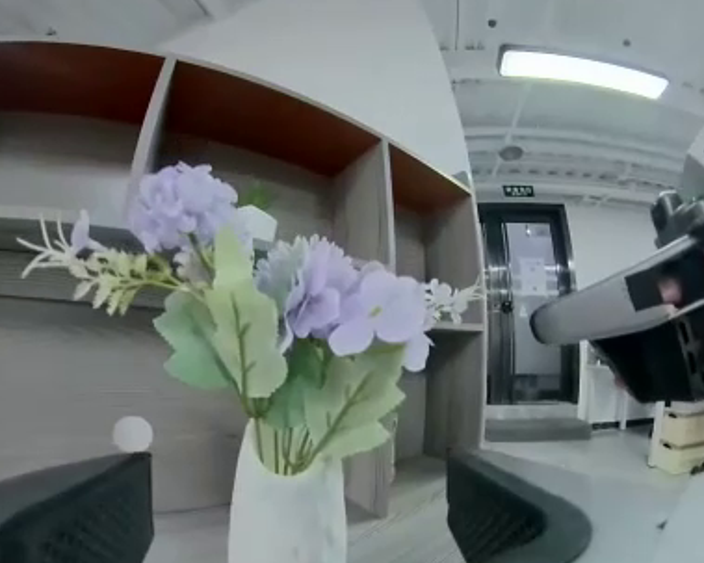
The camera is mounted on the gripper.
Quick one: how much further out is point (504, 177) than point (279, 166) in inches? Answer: 94.6 in
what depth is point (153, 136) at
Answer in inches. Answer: 8.8 in
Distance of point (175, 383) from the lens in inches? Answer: 11.5 in
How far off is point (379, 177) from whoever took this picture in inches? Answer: 16.3 in
